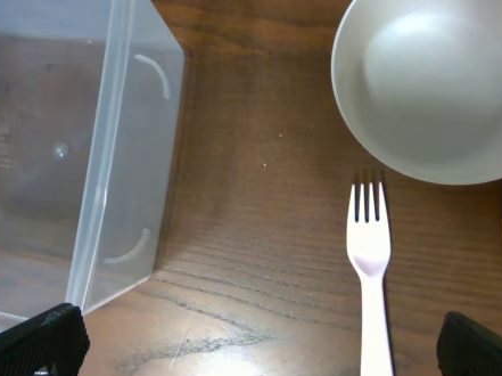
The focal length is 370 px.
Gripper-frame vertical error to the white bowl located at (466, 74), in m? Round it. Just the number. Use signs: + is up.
0.05
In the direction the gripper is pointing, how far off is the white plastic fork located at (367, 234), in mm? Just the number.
125
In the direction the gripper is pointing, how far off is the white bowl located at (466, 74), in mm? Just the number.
159
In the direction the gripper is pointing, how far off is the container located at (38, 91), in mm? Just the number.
204
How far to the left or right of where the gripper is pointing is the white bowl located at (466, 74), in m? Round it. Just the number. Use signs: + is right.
0.12
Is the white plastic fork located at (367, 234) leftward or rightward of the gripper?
right
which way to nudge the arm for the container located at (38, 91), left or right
left
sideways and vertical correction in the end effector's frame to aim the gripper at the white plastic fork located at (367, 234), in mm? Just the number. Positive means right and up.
[67, -39]
